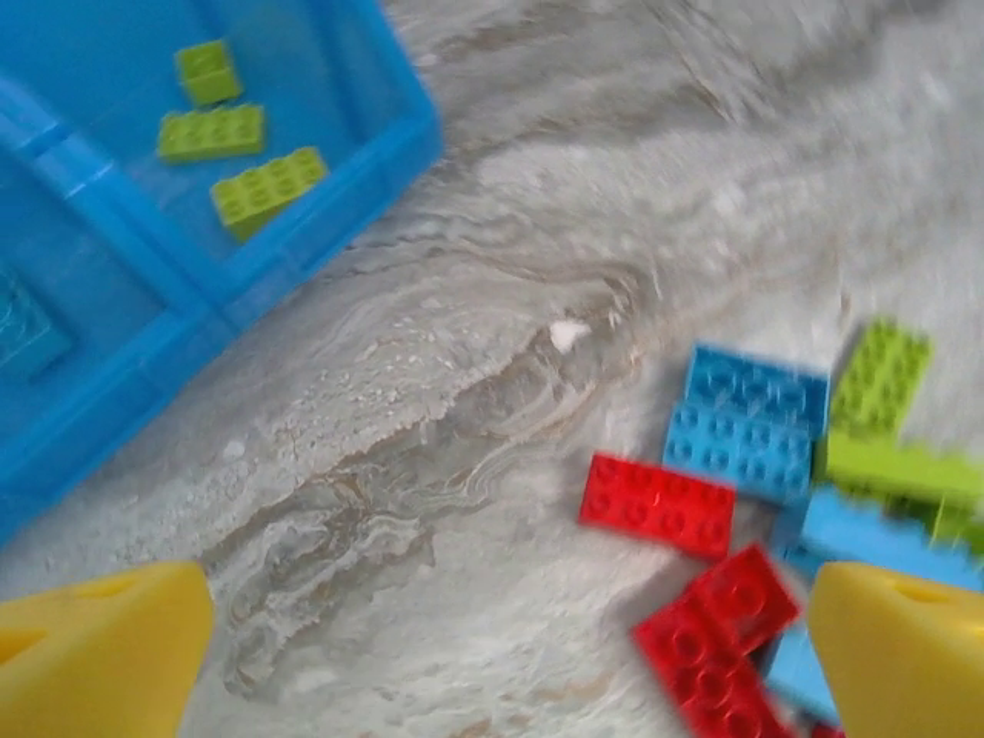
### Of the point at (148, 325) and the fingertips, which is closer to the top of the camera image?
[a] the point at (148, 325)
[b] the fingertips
a

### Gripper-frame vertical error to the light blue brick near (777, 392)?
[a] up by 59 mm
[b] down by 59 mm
b

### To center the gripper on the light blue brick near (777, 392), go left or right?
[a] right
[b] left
a

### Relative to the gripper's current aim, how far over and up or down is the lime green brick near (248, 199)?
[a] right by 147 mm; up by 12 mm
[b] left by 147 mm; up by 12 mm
b

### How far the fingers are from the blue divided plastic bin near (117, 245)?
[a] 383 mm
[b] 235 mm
b

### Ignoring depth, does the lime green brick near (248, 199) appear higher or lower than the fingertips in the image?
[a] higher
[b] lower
a

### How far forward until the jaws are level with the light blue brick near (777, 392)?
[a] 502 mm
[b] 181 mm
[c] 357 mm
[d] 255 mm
b

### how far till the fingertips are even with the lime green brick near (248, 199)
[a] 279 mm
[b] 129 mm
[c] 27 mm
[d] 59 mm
a

